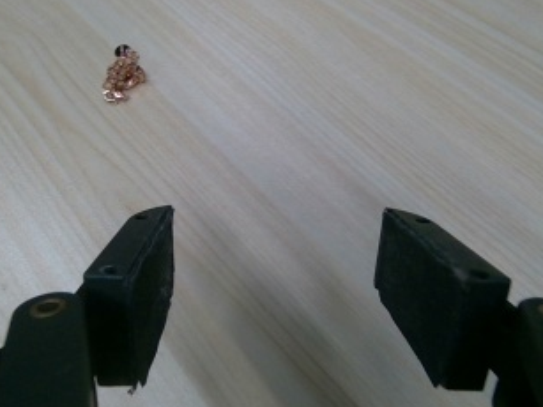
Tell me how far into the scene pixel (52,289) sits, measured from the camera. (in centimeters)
12.8 cm
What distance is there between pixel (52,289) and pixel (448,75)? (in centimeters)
17.1 cm
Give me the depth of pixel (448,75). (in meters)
0.160 m
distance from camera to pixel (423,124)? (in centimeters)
15.2 cm
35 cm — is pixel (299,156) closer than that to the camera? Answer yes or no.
Yes
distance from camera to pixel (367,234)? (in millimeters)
138 mm
